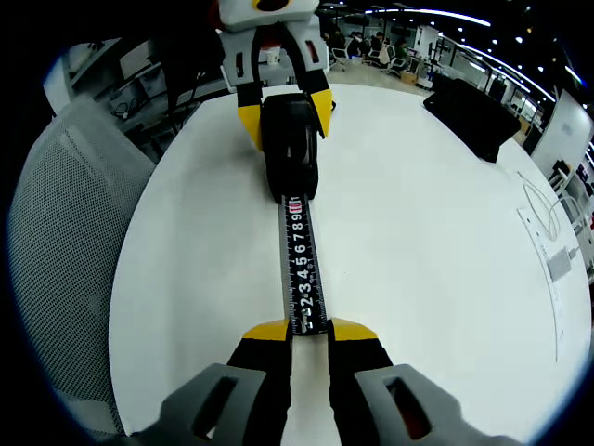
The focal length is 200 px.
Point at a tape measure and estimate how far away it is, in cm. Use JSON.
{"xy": [308, 318], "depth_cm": 11.8}
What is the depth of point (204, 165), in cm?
22.3
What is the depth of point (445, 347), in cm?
10.5
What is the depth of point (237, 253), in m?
0.156
